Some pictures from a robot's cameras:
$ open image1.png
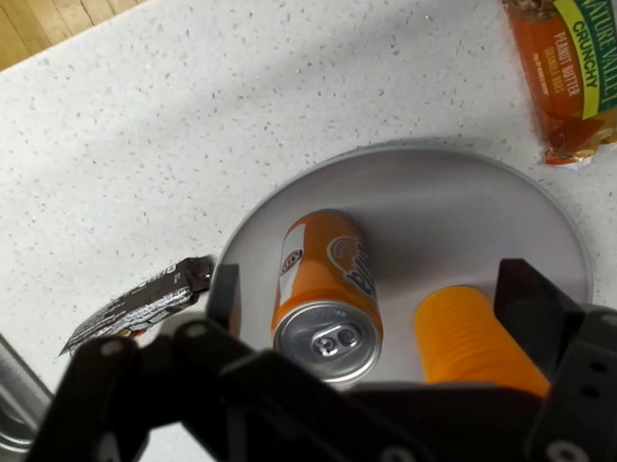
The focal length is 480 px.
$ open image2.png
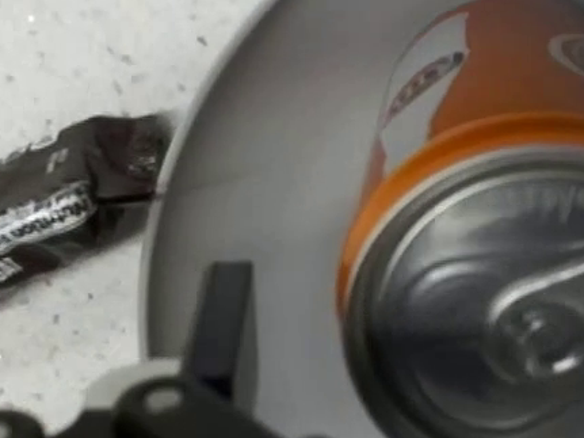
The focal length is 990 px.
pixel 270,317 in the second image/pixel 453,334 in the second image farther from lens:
pixel 270,317 in the second image
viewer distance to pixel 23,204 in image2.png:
223mm
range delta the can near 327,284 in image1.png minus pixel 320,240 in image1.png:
-40mm
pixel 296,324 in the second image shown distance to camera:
253mm
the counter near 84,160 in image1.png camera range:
302mm
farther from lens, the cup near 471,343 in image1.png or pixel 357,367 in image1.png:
the cup near 471,343 in image1.png
